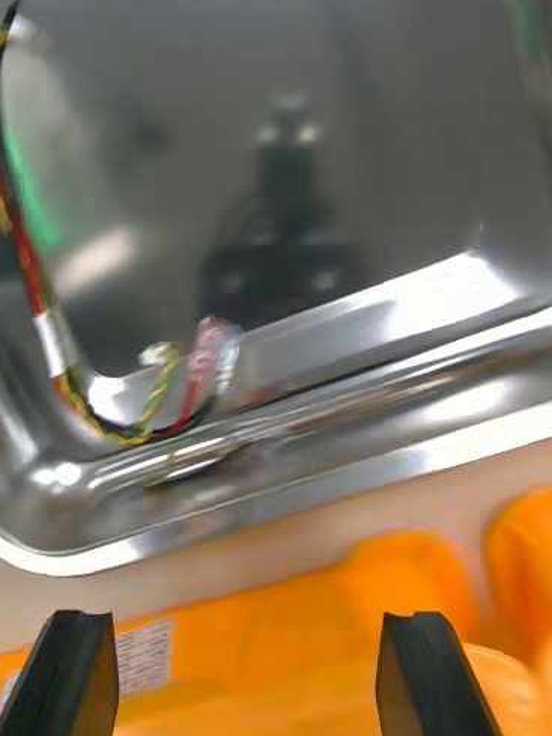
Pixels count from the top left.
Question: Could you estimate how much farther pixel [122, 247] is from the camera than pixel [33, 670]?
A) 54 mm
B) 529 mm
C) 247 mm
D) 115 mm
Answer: D

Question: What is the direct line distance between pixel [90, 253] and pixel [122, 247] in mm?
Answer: 11 mm

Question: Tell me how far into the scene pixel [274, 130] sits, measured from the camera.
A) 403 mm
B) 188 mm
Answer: B

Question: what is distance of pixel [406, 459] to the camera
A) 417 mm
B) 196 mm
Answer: B

